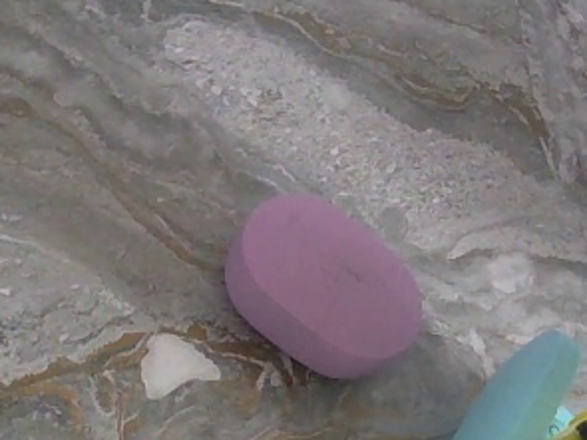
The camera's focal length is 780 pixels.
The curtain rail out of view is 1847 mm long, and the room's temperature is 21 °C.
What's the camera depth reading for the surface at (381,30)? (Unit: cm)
32.7 cm
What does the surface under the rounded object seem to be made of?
Stone, probably marble
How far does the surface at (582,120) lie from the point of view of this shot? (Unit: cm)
35.2 cm
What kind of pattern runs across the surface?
Wavy veins and bands
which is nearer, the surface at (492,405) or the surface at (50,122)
the surface at (492,405)
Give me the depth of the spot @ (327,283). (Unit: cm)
21.9 cm
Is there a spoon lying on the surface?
No, there is no spoon in view.
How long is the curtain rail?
The curtain rail is 1847 mm long.
